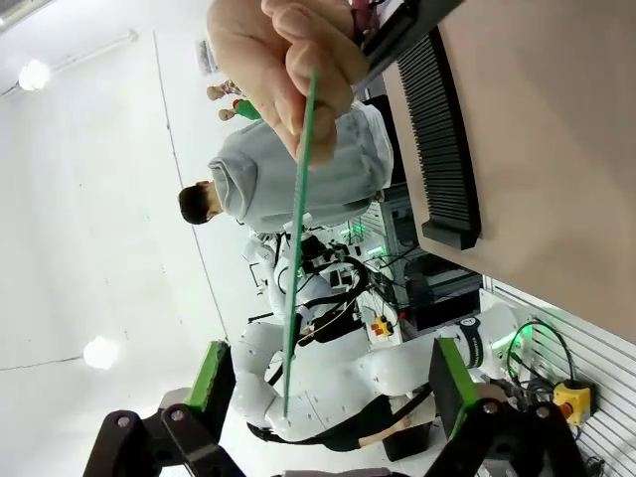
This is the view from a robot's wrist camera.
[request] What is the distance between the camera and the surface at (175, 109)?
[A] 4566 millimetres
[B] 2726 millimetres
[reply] A
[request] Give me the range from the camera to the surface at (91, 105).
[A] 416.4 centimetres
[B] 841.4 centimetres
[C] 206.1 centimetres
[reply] A
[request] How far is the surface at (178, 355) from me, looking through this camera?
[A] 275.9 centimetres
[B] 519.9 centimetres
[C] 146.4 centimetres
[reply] B
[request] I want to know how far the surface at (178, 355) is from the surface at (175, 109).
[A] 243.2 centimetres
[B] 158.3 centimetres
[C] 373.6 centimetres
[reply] C
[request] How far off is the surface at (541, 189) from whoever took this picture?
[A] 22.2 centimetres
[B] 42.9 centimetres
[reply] B
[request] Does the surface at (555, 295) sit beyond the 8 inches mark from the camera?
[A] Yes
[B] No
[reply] A
